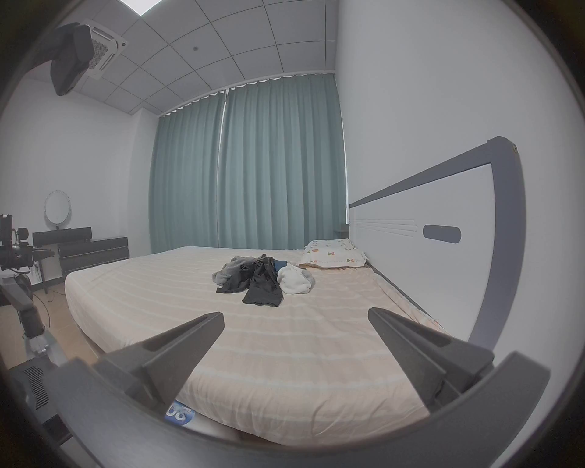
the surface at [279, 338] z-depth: 36 cm
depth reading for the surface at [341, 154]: 177 cm
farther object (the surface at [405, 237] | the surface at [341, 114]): the surface at [341, 114]
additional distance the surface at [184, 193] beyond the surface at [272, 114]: 29 cm
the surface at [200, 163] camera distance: 204 cm
